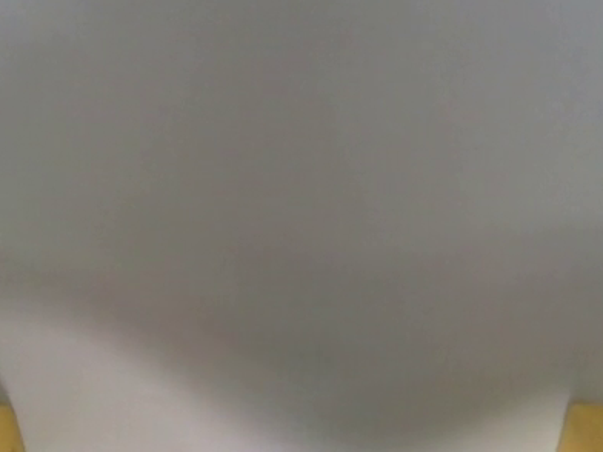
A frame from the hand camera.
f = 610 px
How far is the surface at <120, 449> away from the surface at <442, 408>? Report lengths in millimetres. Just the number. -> 50
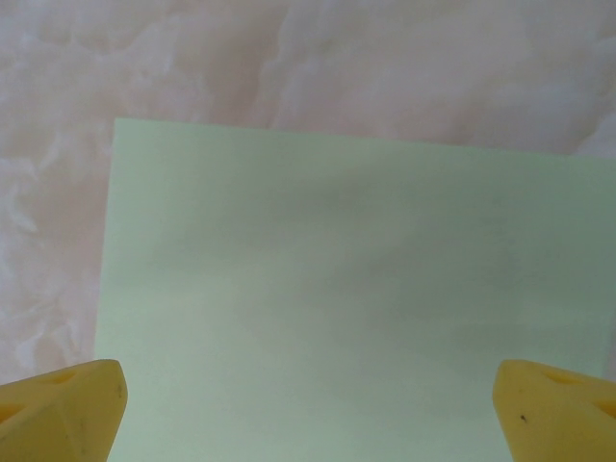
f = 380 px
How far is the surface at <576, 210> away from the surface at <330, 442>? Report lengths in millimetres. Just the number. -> 113
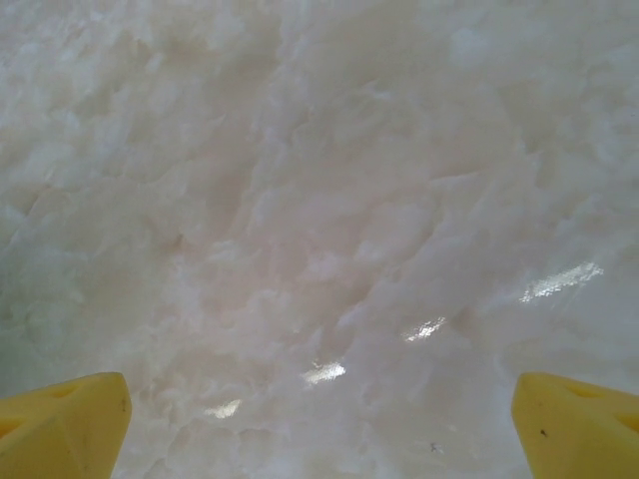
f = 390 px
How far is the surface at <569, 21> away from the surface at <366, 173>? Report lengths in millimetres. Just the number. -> 117
